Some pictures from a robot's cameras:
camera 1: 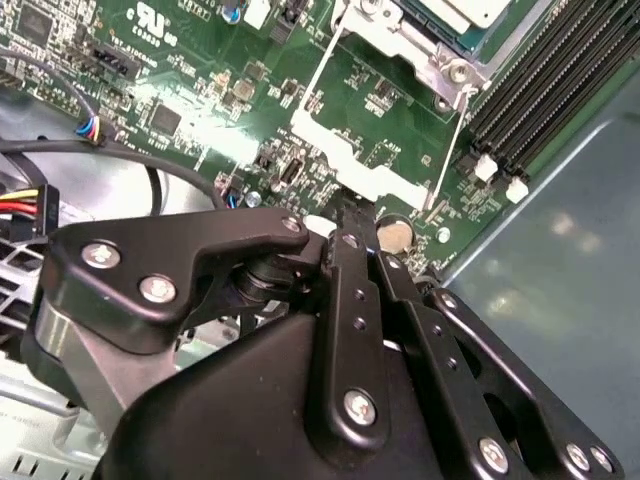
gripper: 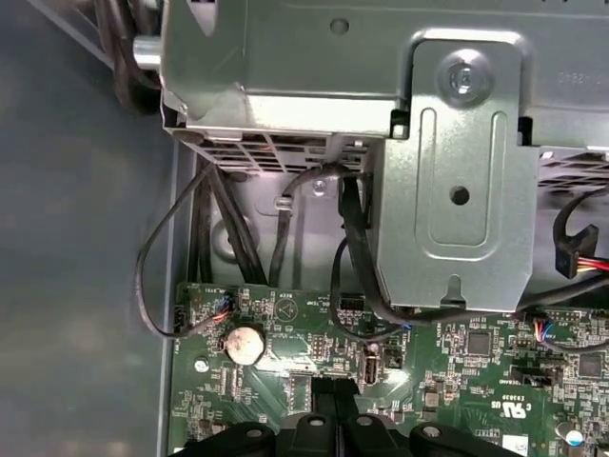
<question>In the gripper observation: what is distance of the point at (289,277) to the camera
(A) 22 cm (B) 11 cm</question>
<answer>(A) 22 cm</answer>
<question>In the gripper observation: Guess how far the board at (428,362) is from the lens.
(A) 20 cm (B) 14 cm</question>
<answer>(A) 20 cm</answer>
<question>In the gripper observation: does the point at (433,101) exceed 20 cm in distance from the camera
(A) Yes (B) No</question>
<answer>(B) No</answer>
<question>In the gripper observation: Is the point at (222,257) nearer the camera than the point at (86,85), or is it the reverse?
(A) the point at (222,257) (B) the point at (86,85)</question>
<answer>(B) the point at (86,85)</answer>
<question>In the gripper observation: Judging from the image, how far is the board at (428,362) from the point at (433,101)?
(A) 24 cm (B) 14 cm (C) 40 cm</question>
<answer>(B) 14 cm</answer>
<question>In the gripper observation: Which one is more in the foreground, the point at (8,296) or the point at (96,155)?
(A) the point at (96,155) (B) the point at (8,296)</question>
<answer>(B) the point at (8,296)</answer>
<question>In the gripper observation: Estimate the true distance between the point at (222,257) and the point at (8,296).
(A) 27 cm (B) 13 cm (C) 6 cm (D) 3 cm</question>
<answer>(B) 13 cm</answer>
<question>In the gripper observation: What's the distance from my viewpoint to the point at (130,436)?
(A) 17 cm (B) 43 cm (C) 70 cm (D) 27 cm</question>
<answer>(A) 17 cm</answer>
